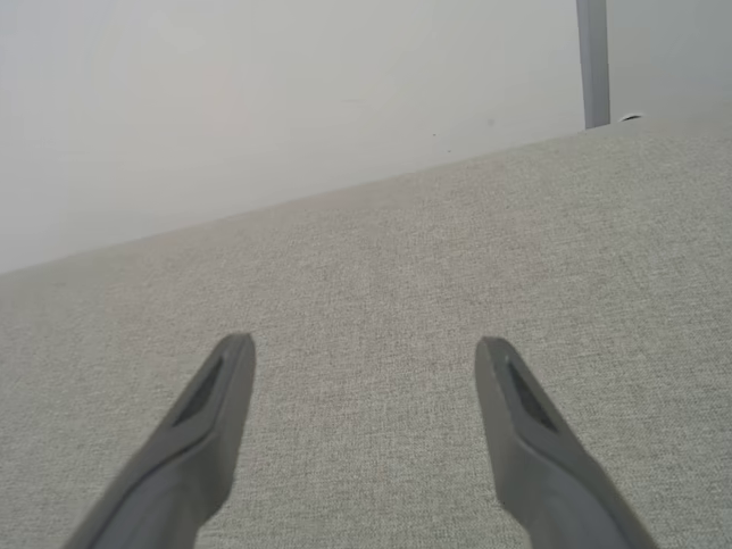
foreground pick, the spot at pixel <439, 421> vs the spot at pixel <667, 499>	The spot at pixel <667, 499>
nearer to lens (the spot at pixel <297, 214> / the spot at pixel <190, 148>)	The spot at pixel <297, 214>
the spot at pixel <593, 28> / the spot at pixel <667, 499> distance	0.545 m
